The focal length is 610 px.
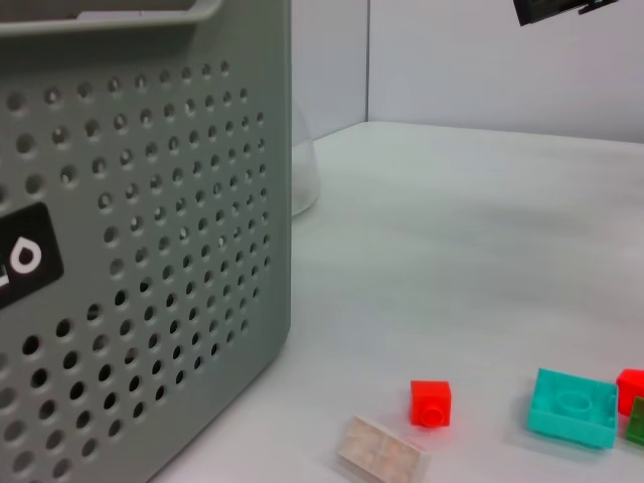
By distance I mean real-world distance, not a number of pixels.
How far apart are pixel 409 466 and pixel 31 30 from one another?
177 mm

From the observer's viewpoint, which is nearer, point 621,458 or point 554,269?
point 621,458

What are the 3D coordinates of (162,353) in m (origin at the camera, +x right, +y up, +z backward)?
(-0.052, -0.036, -0.207)

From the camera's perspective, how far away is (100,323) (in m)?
0.180

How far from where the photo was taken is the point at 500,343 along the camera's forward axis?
0.309 meters

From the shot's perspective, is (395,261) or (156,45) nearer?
(156,45)

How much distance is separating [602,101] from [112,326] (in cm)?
68.5

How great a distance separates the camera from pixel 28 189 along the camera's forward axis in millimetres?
153

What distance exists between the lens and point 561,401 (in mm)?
248

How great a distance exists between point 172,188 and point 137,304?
0.126 feet

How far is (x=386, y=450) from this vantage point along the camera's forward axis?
224 millimetres

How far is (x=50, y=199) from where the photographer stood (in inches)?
6.25

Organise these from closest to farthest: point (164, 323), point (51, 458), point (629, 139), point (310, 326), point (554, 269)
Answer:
point (51, 458) < point (164, 323) < point (310, 326) < point (554, 269) < point (629, 139)

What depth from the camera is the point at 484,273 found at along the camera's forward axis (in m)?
0.386

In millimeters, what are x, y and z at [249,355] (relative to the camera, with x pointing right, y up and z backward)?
(-28, -47, -260)

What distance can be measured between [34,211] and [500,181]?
0.481 meters

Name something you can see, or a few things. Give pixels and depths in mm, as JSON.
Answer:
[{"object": "bin wall", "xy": [131, 252], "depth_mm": 187}, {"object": "red block", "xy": [430, 403], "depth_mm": 248}, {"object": "pale block", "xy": [382, 449], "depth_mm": 225}]

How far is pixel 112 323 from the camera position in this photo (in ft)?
0.605
